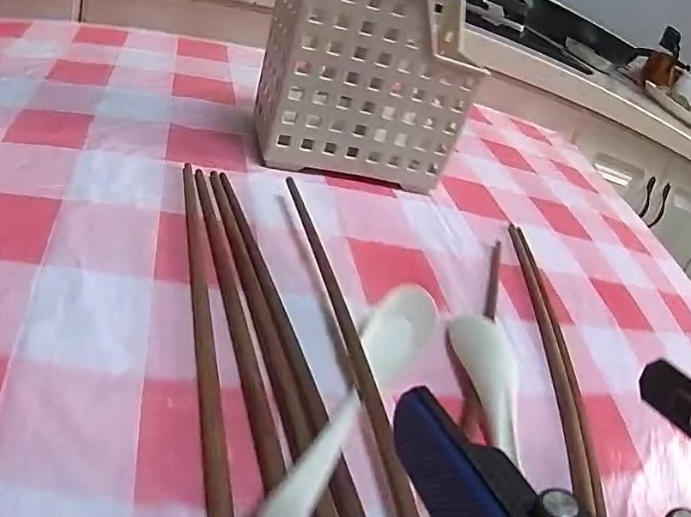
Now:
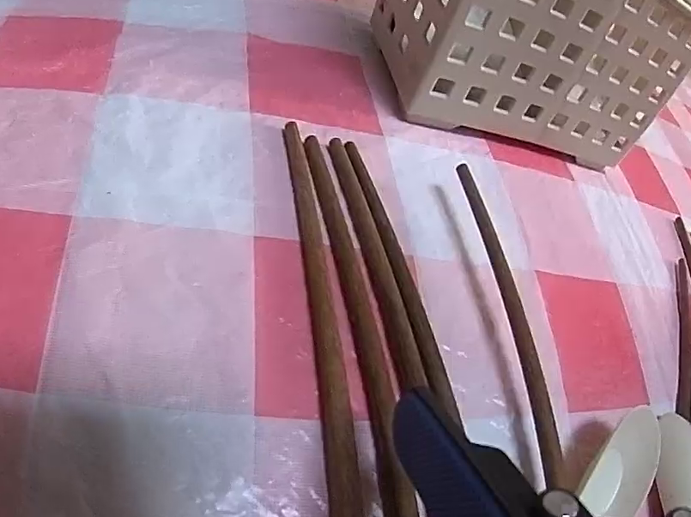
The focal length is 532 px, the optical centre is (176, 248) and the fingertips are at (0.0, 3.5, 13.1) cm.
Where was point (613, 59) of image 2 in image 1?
[401, 107]
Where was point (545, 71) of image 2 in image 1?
[352, 123]
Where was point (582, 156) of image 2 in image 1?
[404, 183]
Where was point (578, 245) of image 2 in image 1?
[390, 229]
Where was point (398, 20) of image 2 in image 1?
[263, 106]
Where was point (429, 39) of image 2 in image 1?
[273, 112]
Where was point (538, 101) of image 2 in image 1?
[354, 144]
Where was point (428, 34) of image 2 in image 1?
[273, 110]
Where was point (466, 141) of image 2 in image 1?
[308, 176]
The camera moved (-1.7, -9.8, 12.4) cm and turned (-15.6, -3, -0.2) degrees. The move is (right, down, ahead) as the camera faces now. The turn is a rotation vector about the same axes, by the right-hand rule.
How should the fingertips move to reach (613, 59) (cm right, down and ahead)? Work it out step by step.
Same point in image 1: (401, 107)
Lens distortion: too large to triangulate
Depth ≈ 15.9 cm
Right of the camera ≈ 18.7 cm
Down from the camera ≈ -8.1 cm
Offset = (right, down, depth) − fingertips = (18.7, -8.1, 15.9) − (0.0, 3.5, 13.1) = (18.7, -11.6, 2.8) cm
Is that point where the fingertips would close? no
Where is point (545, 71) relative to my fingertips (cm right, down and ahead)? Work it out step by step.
Same point in image 1: (352, 123)
Lens distortion: too large to triangulate
Depth ≈ 17.4 cm
Right of the camera ≈ 15.4 cm
Down from the camera ≈ -7.4 cm
Offset = (right, down, depth) − fingertips = (15.4, -7.4, 17.4) − (0.0, 3.5, 13.1) = (15.4, -10.9, 4.3) cm
Is that point where the fingertips would close? no
